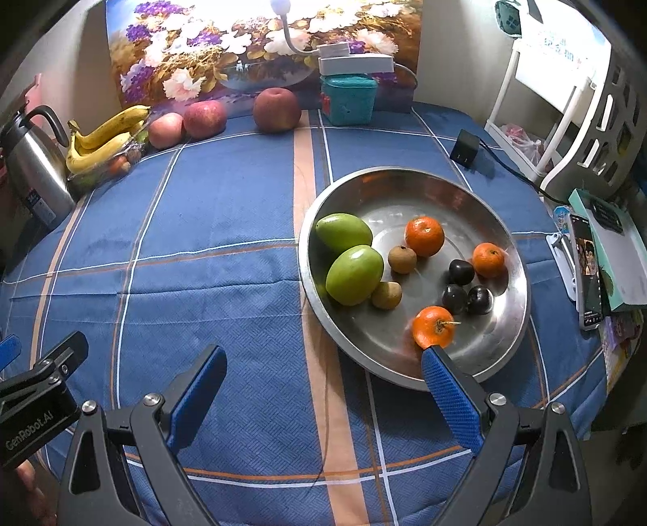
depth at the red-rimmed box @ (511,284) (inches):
not in view
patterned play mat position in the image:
not in the image
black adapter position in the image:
(465,147)
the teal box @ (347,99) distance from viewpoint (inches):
12.1
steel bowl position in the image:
(404,182)
